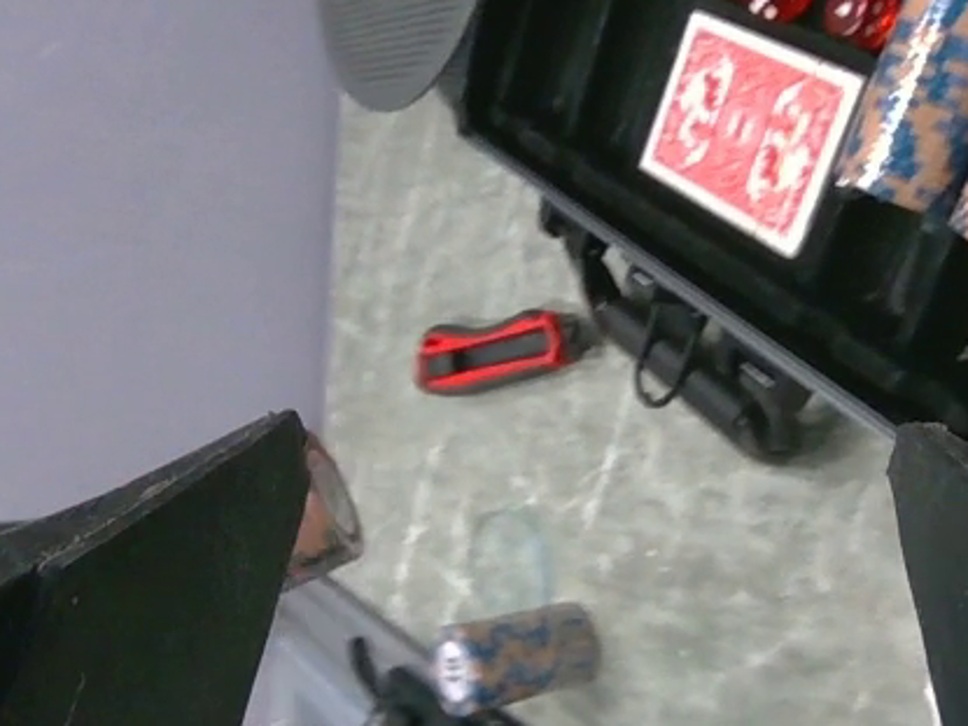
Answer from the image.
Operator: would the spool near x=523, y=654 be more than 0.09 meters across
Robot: No.
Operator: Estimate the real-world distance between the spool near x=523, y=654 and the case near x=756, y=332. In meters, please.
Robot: 0.211 meters.
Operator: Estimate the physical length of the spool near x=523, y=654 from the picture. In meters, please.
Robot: 0.077 meters.
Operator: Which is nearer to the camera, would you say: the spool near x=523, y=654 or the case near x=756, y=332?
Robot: The case.
